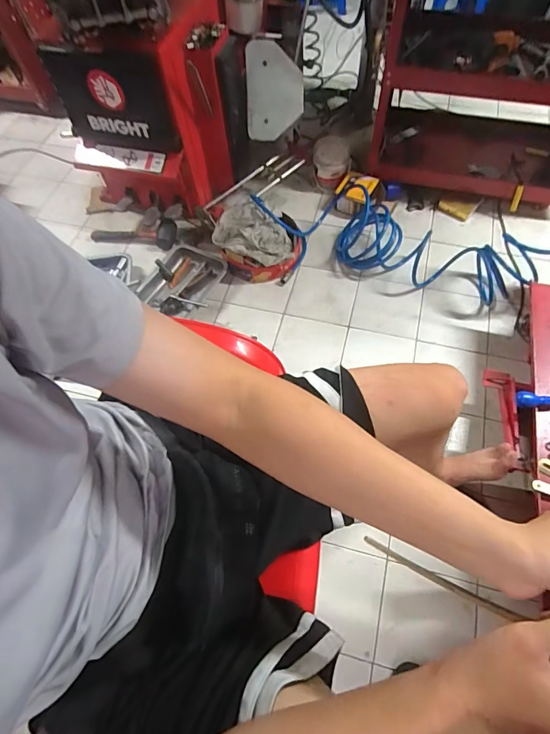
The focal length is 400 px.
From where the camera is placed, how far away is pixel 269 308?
122.8 centimetres

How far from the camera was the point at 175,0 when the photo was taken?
1.046 meters

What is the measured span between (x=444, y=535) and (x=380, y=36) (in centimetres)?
124.2

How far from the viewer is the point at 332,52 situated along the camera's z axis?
5.066 feet

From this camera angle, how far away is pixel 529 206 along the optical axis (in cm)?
127.6

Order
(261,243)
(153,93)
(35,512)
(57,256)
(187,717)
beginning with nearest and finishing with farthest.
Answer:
(57,256) → (35,512) → (187,717) → (153,93) → (261,243)

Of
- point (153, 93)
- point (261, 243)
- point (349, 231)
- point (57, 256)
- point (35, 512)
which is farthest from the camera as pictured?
point (349, 231)

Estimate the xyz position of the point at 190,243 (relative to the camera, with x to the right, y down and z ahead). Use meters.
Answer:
(-0.269, -0.398, 1.297)

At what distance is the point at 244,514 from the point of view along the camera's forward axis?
46.0 cm

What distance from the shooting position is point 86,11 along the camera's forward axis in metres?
0.831

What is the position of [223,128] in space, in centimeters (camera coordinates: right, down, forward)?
(-14.7, -68.2, 115.3)

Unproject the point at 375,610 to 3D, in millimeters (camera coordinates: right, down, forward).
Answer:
(219, 528, 862)

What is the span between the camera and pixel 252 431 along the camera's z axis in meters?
0.350

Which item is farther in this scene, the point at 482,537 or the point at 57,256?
the point at 482,537

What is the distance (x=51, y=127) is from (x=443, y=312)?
1585 mm

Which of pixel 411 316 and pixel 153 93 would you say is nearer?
pixel 153 93

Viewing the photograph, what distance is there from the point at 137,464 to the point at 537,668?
40.9 centimetres

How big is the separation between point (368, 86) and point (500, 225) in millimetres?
644

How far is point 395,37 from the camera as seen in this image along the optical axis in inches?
41.08

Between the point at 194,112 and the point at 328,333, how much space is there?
0.697m

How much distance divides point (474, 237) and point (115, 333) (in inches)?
54.32

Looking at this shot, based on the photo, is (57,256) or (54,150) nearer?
(57,256)

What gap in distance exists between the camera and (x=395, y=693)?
1.024ft
